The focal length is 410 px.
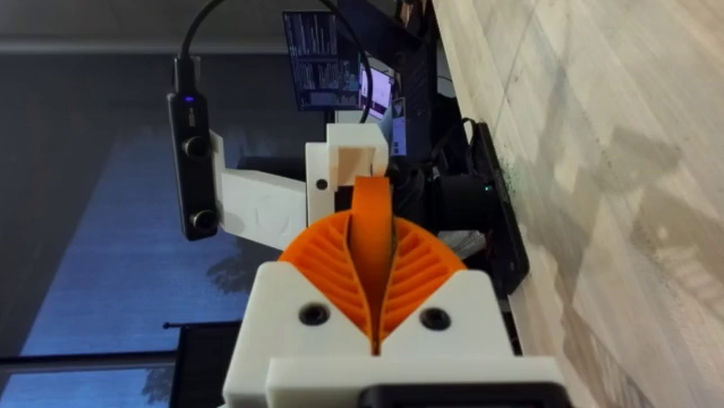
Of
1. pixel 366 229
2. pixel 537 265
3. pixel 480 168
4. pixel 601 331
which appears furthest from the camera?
pixel 480 168

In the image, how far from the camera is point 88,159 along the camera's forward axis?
1714 mm

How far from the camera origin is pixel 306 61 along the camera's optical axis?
4.378ft

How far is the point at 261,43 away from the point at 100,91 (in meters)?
0.705

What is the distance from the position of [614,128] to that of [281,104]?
172.5cm

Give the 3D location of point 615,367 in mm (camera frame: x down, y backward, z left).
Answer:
(106, -268, -164)

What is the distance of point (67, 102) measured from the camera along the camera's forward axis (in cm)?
174.4

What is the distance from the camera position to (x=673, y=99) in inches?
8.27

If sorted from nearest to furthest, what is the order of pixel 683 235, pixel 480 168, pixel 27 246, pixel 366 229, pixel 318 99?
pixel 366 229 < pixel 683 235 < pixel 480 168 < pixel 318 99 < pixel 27 246

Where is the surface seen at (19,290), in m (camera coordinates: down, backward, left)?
(0.348, -1.675, 1.370)

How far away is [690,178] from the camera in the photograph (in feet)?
0.665

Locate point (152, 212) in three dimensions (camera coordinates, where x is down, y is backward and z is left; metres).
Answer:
(0.034, -1.696, 0.853)

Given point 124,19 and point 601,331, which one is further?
point 124,19

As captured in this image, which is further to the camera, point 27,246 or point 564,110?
point 27,246

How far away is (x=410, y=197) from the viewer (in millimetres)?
375

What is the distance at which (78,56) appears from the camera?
1.766 meters

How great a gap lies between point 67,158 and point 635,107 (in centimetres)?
201.9

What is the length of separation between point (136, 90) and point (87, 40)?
297 millimetres

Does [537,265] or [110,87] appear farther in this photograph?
[110,87]

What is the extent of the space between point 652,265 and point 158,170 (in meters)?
1.796

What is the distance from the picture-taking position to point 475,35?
19.29 inches

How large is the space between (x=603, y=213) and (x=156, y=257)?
1730mm

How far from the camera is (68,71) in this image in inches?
69.27
